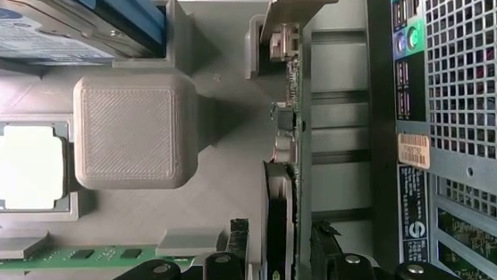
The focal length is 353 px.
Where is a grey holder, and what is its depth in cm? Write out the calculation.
Position in the image: (133, 129)
Edge pixels: (73, 129), (197, 128)
Size in pixels = √((197 - 73)² + (129 - 128)²) = 124 px
True size ≈ 3.1 cm
Depth = focal length · true size / size in pixels = 353 · 3.1 / 124 = 8.8 cm
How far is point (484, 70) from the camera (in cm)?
13.5
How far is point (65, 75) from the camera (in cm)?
22.0
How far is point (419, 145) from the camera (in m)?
0.190
